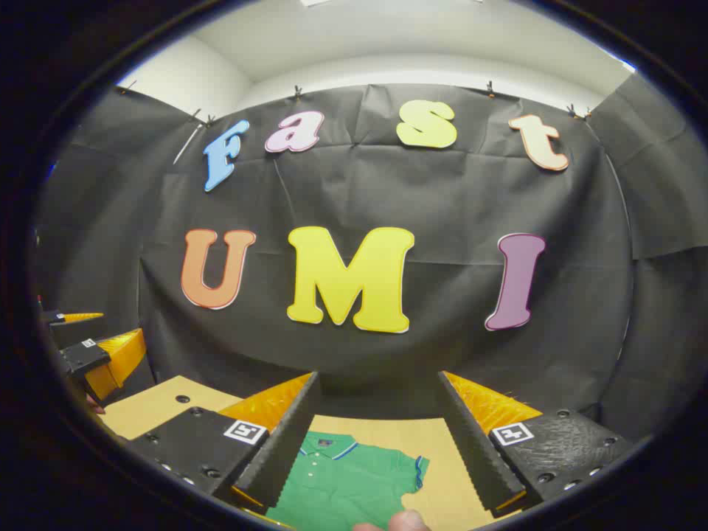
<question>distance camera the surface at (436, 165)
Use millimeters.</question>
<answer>673 millimeters</answer>
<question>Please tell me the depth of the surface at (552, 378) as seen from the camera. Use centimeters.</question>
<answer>45.8 centimeters</answer>
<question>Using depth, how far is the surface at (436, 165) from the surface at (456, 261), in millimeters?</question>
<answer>366 millimeters</answer>
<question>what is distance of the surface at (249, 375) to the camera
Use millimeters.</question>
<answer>661 millimeters</answer>
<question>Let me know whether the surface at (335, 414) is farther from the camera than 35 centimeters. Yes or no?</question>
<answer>yes</answer>
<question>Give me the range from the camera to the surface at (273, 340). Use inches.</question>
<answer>25.9 inches</answer>
